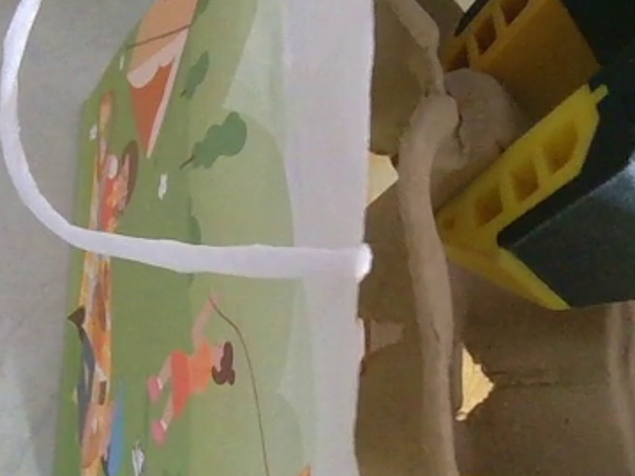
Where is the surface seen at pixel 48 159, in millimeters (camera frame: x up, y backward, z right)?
(39, -345, -133)

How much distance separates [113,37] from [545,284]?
29.8cm

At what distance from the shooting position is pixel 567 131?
144 mm

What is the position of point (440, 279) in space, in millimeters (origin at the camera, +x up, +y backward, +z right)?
(-8, -136, 24)

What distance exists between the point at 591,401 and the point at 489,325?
0.103 ft

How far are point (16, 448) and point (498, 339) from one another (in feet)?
0.755

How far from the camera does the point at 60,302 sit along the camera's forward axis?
0.331 meters

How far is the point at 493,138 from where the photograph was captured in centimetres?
16.7

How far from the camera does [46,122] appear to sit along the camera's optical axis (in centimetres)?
34.9

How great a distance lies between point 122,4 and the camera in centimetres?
38.5

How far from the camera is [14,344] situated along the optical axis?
0.317 m

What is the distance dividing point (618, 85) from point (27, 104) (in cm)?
29.5

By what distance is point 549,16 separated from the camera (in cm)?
16.5

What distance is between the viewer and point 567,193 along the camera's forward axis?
138 mm

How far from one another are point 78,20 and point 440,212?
0.903 feet

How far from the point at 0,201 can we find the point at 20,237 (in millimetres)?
19

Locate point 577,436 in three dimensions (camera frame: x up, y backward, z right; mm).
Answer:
(-48, -164, 63)

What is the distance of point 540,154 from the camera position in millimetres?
148
